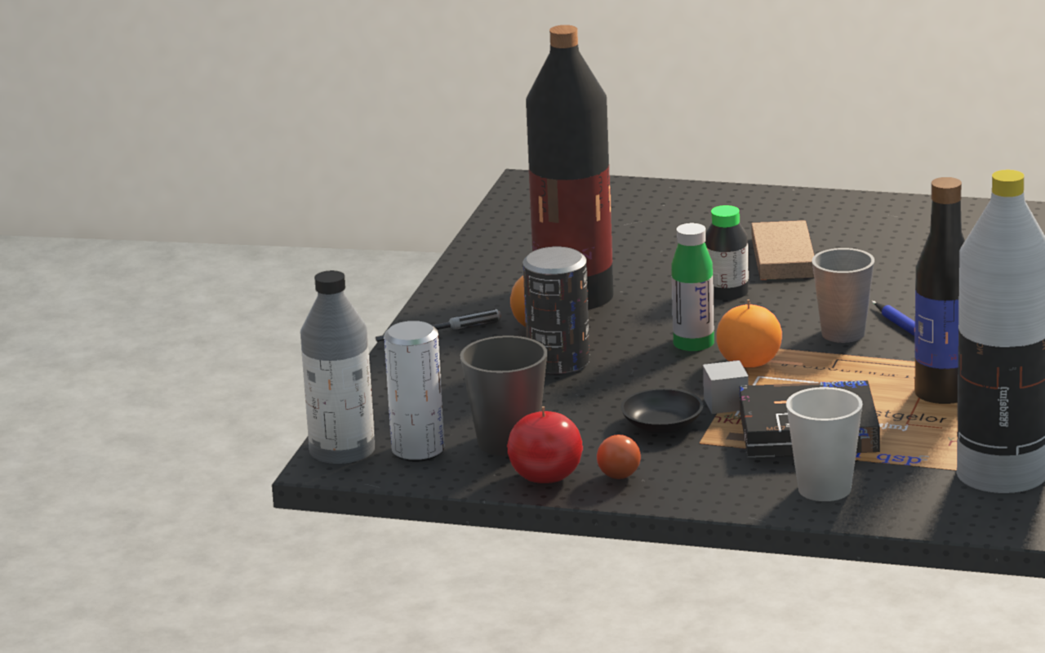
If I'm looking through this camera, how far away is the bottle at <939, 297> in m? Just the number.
3.24
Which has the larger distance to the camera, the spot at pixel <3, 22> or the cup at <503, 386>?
spot at pixel <3, 22>
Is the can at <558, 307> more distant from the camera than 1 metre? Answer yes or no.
Yes
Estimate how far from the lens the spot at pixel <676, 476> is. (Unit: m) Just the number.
3.17
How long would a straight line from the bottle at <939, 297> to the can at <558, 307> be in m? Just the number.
0.40
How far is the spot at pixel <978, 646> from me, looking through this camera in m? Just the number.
4.58
